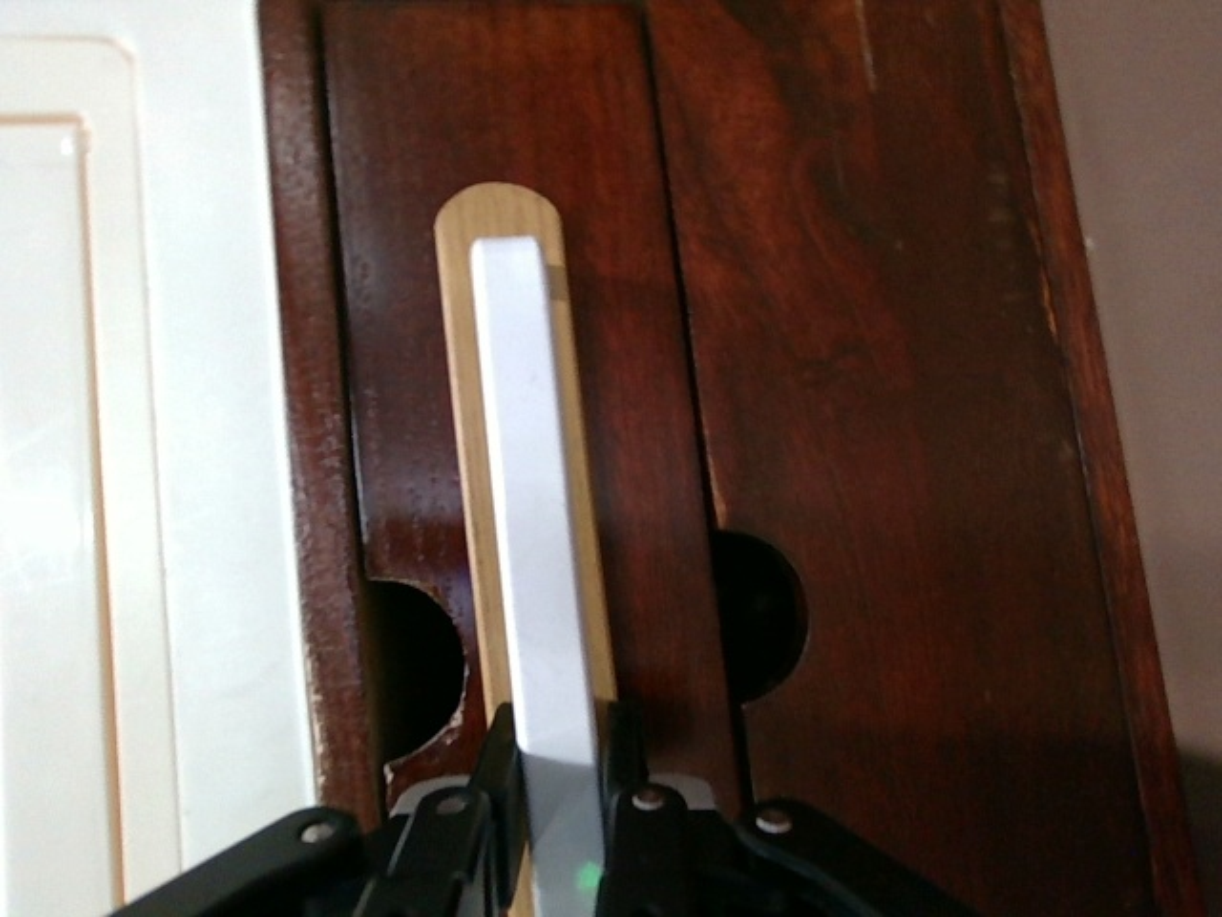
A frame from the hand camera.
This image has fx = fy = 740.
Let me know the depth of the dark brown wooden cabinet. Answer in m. 0.175
